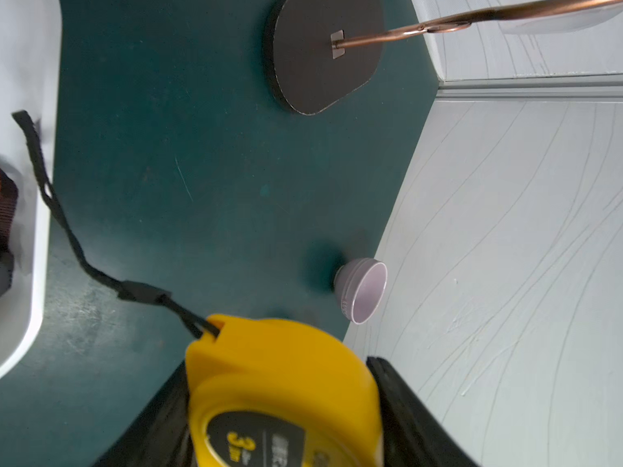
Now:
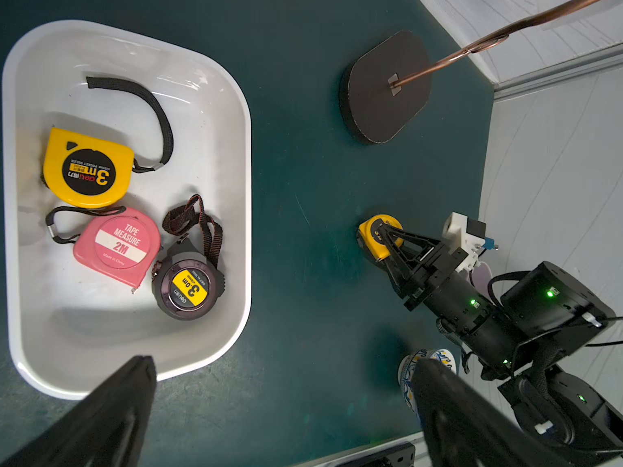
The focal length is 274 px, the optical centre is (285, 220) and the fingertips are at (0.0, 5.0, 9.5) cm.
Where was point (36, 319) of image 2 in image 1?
out of view
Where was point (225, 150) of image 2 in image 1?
[30, 62]
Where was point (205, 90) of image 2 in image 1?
out of view
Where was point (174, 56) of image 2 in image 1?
out of view
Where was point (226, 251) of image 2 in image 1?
[21, 224]
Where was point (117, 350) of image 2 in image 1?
out of view
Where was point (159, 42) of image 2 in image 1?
out of view
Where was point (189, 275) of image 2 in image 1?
out of view
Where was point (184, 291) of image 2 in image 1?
out of view
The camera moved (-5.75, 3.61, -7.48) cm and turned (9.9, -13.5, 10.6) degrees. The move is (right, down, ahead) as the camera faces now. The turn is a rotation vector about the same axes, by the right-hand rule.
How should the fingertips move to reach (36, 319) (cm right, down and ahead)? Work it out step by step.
Match in image 1: out of view, so can't triangulate
Estimated depth: about 19.4 cm
Right of the camera: about -17.7 cm
Down from the camera: about 6.6 cm
Offset = (right, down, depth) - fingertips = (-17.7, 6.6, 19.4) - (0.0, 5.0, 9.5) = (-17.7, 1.6, 9.9) cm
Would the fingertips close on that exact spot? no
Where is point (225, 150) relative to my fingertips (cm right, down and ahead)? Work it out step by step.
Match in image 1: (30, 62)
Lens distortion: small
Without the rotation = (30, 62) rotated by (-9.9, 13.5, -10.6) degrees = (126, 172)
Shift in x = 126 - 225 = -99 px
Pixels from centre = 126 - 285 = -159 px
Depth = (focal length * move right - pixels from centre * move ahead) / shift = (274 * (-5.75) - (-159) * (-7.48)) / (-99) = (-1575.5 - 1189.32) / (-99) = -2764.82 / (-99) = 27.9 cm
Right of the camera: about -6.2 cm
Down from the camera: about -6.7 cm
Offset = (right, down, depth) - fingertips = (-6.2, -6.7, 27.9) - (0.0, 5.0, 9.5) = (-6.2, -11.7, 18.4) cm
Would the fingertips close on that exact spot? no
